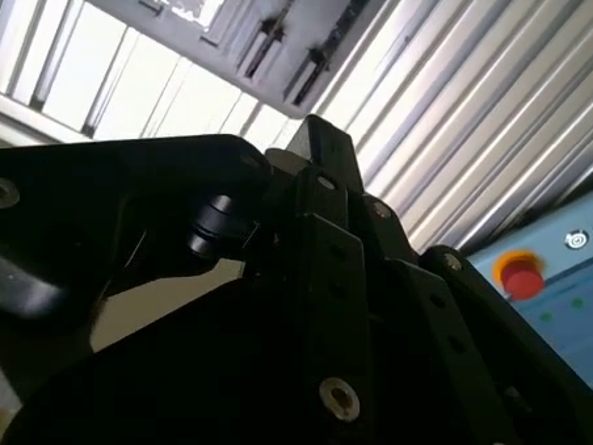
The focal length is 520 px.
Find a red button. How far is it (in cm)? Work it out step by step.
Pixel: (522, 282)
Edges: (515, 260), (529, 299)
Span in the image = sqrt((529 - 515)^2 + (299 - 260)^2) = 41 px
Physical span ≈ 3.0 cm
Depth = focal length * physical span / span in the image = 520 * 3.0 / 41 = 38.0 cm
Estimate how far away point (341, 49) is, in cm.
34.3
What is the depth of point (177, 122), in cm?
37.8
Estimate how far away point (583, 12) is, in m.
0.337
